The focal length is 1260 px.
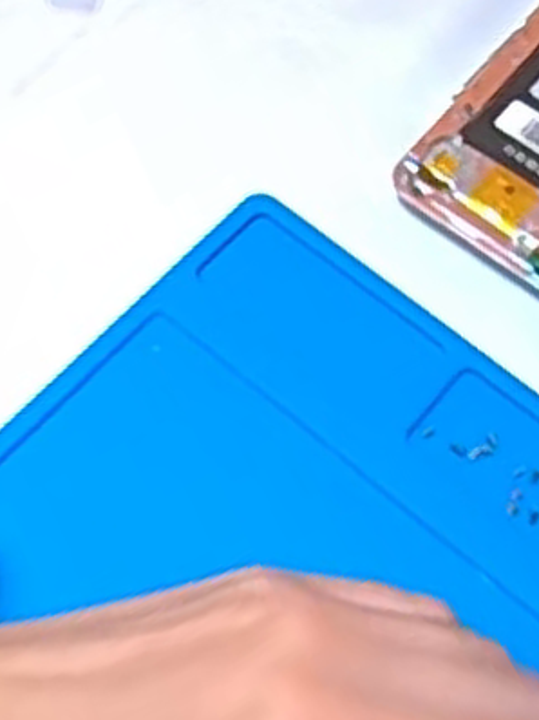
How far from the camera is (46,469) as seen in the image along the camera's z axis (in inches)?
11.23

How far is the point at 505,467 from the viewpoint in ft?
0.940

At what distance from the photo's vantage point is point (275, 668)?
20.2 centimetres

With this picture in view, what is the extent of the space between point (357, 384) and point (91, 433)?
62mm

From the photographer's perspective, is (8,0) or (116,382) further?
(8,0)

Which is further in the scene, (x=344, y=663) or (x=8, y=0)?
(x=8, y=0)

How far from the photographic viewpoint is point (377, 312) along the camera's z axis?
30.2cm

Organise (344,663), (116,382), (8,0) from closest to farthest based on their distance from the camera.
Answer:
(344,663) < (116,382) < (8,0)

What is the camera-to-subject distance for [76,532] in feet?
0.927

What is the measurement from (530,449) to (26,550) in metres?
0.114

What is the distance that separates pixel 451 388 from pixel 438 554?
1.50 inches

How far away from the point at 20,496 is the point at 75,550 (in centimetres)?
1.7

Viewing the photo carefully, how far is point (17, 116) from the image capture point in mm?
331

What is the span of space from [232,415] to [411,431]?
0.041 m

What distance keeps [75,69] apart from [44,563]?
134 mm

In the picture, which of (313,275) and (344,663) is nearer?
(344,663)

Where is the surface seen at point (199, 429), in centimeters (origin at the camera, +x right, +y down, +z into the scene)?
(-1.6, 1.6, 29.2)

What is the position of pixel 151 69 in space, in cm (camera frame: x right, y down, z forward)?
(-3.2, -7.9, 33.9)

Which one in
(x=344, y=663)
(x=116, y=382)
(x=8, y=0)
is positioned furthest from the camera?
(x=8, y=0)

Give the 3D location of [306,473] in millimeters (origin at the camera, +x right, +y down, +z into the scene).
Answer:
(8, 25, 289)

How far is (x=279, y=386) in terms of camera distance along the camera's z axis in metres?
0.294

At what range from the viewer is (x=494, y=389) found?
29.5 cm

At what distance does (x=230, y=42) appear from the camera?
1.126 feet
